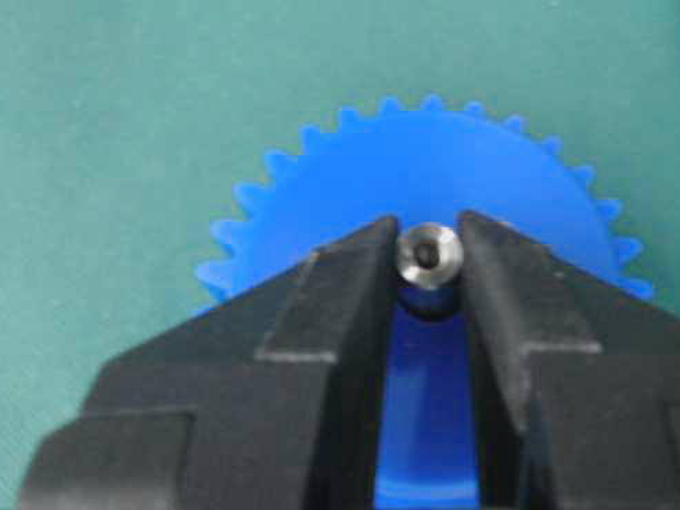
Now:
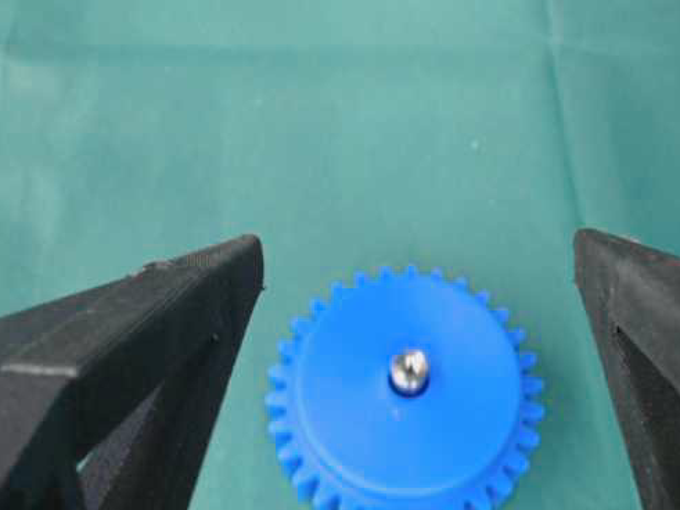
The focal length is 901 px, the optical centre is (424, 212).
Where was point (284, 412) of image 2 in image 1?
hidden
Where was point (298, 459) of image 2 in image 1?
hidden
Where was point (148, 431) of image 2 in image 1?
on the gripper
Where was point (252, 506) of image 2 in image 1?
hidden
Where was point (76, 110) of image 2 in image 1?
out of view
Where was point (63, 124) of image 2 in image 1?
out of view
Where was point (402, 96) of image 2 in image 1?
out of view
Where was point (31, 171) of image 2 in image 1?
out of view
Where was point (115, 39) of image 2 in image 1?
out of view
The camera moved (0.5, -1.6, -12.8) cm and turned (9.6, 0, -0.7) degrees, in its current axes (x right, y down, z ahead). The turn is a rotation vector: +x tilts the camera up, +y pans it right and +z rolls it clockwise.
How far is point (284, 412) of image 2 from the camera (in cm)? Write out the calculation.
Same point in image 1: hidden, so can't triangulate
Depth by eye ~ 29.4 cm
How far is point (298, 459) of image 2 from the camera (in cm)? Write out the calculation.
Same point in image 1: hidden, so can't triangulate
Depth by eye ~ 28.7 cm
